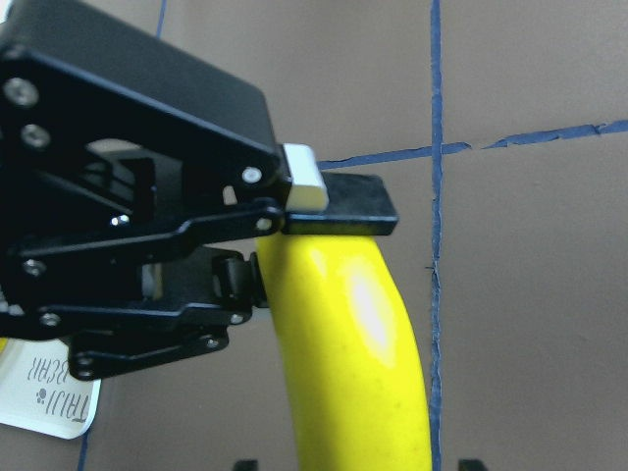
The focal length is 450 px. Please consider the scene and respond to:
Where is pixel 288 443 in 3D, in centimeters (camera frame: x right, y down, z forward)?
(-2.4, 19.0, 41.2)

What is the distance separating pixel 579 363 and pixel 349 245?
10.69 inches

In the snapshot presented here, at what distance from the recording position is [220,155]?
11.1 centimetres

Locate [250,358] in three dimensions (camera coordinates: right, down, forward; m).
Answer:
(-0.064, 0.124, 0.451)

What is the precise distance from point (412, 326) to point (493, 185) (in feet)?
0.454

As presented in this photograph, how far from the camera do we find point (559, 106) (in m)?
0.379

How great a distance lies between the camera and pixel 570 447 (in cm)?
31.8

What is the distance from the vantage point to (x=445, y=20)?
44.9cm

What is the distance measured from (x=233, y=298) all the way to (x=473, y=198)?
28.7 centimetres

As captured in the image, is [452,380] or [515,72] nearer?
[452,380]

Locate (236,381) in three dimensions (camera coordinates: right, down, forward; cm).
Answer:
(-7.8, 14.7, 45.2)

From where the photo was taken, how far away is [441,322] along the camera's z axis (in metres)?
0.379

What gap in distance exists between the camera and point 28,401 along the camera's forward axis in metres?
0.577

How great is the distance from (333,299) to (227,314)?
0.046 m

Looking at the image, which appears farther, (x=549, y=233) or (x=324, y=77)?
(x=324, y=77)

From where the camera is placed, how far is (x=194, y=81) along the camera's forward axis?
11.1cm

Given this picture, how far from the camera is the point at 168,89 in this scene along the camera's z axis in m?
0.102

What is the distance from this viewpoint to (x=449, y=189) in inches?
15.89

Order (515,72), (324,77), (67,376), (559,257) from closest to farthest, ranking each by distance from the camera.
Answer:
(559,257)
(515,72)
(324,77)
(67,376)

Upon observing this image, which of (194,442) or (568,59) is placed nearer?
(568,59)

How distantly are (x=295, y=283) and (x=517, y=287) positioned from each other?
276mm

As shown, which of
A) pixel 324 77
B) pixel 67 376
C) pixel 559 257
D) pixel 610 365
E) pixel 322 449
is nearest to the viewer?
pixel 322 449

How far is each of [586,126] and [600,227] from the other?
85 mm
